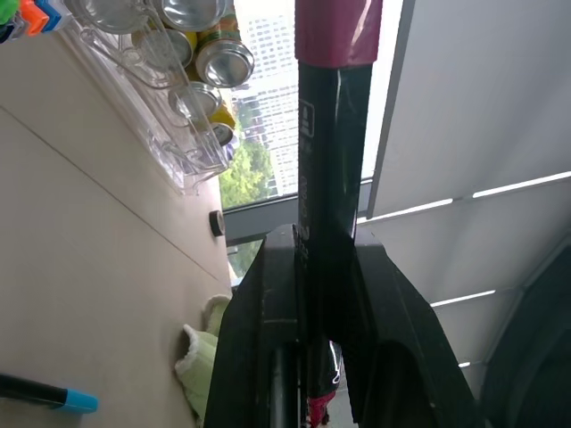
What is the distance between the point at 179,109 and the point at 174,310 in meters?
0.217

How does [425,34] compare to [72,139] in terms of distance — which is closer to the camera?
[72,139]

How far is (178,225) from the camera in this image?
440 mm

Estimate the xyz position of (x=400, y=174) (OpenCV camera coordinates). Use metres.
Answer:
(0.355, -0.141, 1.099)

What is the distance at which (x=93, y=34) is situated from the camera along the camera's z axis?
0.960ft

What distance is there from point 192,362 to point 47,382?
16.7cm

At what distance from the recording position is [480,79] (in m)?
0.877

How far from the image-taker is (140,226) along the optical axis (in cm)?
33.6

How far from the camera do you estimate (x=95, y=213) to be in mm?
266

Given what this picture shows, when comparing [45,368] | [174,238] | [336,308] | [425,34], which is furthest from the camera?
[425,34]

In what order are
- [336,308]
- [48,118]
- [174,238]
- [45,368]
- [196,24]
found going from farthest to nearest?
1. [174,238]
2. [196,24]
3. [48,118]
4. [45,368]
5. [336,308]

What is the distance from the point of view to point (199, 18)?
0.950 ft

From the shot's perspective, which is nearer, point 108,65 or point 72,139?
point 72,139

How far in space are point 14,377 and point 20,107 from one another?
6.06 inches

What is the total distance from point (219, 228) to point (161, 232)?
24.0cm

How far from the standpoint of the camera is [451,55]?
0.830 m

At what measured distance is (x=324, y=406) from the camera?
0.095m

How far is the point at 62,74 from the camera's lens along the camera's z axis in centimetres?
26.1

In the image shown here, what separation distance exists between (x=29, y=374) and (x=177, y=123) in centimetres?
29.6

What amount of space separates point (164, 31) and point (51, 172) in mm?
143

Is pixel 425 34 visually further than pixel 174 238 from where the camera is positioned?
Yes

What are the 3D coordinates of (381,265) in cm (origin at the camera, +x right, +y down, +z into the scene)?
(1.9, 0.9, 7.2)

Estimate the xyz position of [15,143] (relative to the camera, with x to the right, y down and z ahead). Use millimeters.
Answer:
(-156, -45, 202)
